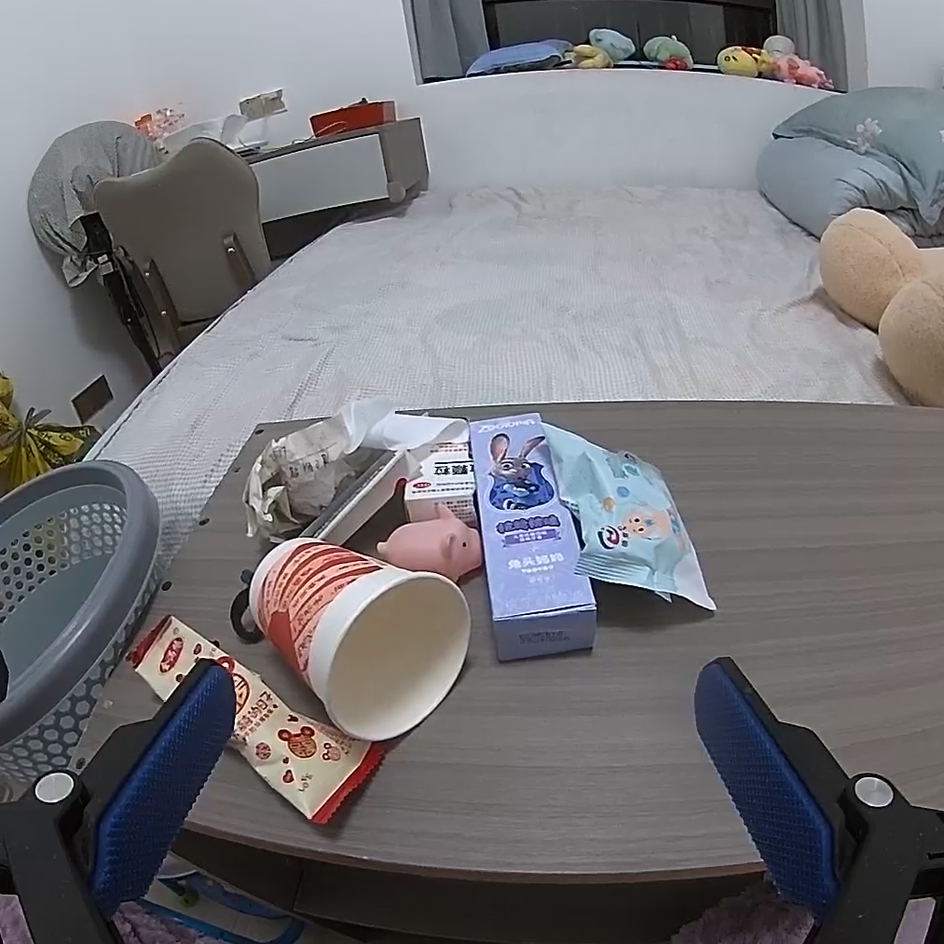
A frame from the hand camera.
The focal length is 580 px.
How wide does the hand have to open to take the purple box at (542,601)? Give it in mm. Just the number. 43
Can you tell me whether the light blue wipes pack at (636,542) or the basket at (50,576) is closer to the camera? light blue wipes pack
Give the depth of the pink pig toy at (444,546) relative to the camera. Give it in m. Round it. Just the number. 0.28
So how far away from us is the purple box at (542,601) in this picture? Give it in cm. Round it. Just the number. 24
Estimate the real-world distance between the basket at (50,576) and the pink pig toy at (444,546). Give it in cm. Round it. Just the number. 40
